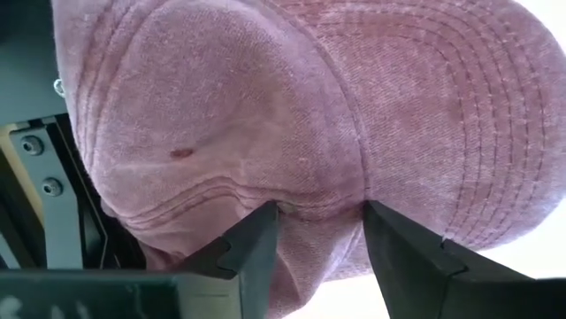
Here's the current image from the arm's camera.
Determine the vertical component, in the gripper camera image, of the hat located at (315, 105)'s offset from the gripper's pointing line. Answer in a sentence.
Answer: The TCP, moving up or down in the tool frame to center on the hat located at (315, 105), needs to go 4.0 cm up.
